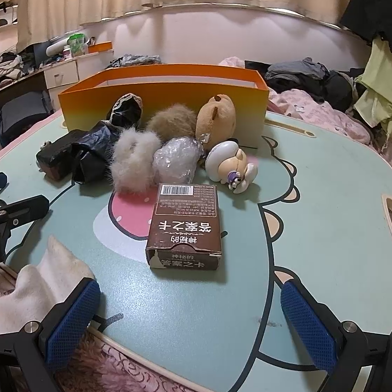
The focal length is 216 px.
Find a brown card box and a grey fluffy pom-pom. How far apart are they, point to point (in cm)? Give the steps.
Brown card box: pixel (185, 225), depth ≈ 11.7 cm
Grey fluffy pom-pom: pixel (132, 159), depth ≈ 14.5 cm
Gap in the image plane ≈ 6.0 cm
Depth gap = 14.5 − 11.7 = 2.8 cm
Distance = √(gap in the image plane² + depth gap²) = √(6.0² + 2.8²) = 6.6 cm
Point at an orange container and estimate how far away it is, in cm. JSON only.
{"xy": [162, 89], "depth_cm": 17.9}
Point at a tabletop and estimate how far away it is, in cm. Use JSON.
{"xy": [330, 202], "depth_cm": 16.1}
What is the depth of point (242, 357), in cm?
8.7
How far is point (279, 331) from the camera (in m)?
0.094
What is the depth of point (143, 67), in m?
0.261
